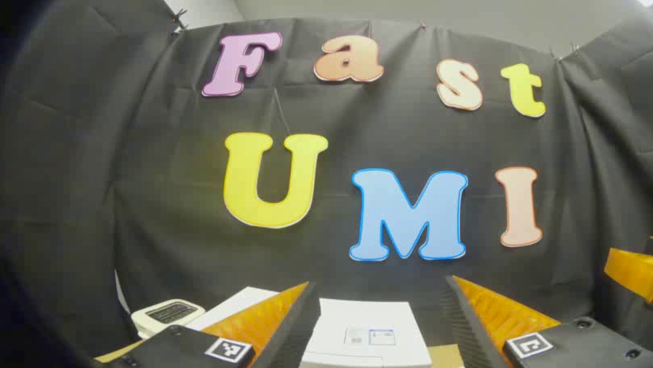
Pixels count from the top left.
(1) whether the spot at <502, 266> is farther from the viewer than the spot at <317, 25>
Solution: no
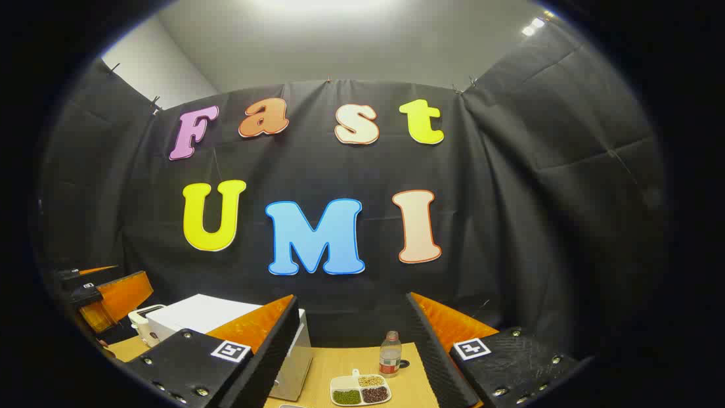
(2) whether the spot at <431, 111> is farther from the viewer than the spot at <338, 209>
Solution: yes
